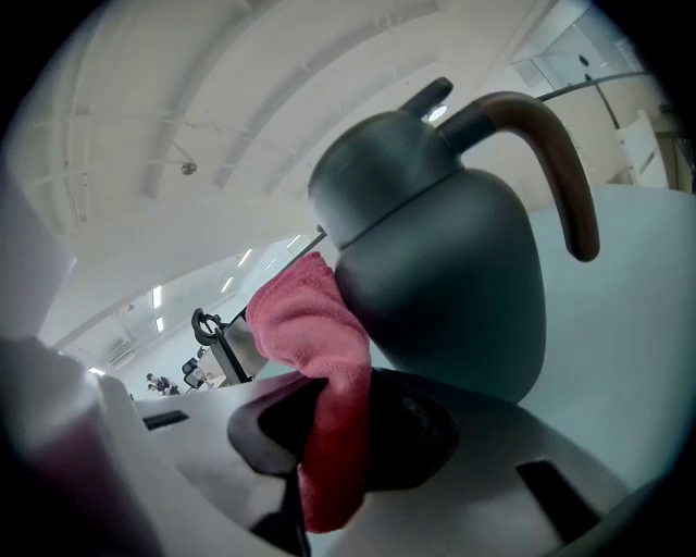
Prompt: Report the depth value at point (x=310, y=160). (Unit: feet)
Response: I'd estimate 12.1 ft.

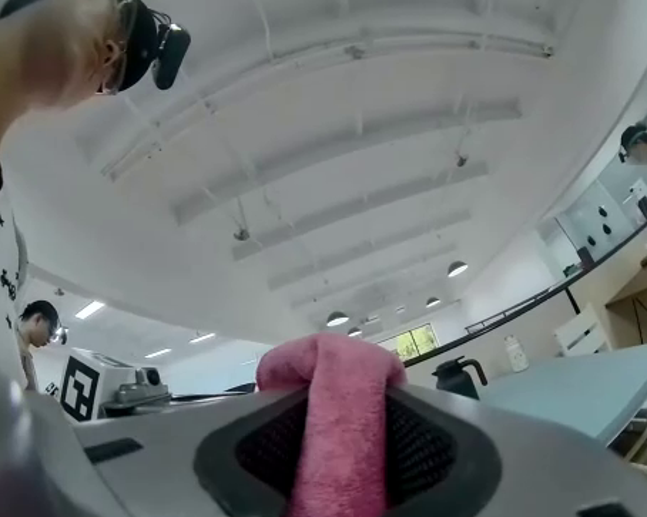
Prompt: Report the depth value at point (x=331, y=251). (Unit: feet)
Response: I'd estimate 16.5 ft.

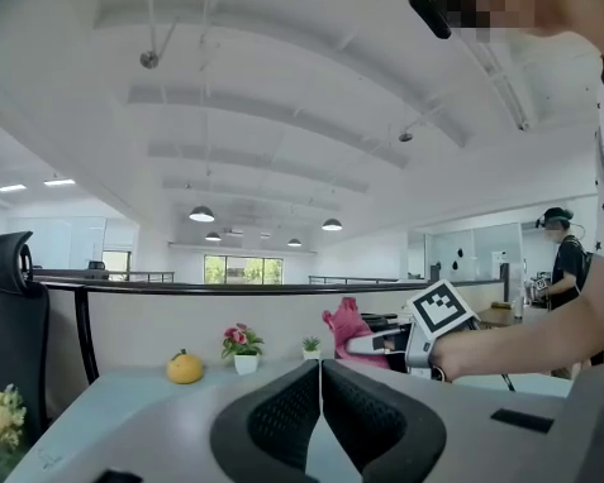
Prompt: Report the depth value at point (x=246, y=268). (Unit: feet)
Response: I'd estimate 20.2 ft.

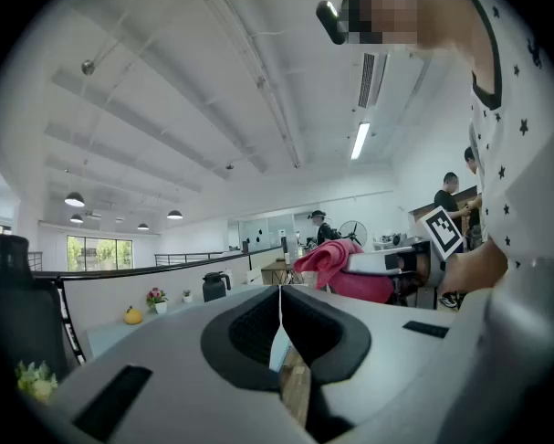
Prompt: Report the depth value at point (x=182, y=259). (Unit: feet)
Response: I'd estimate 16.4 ft.

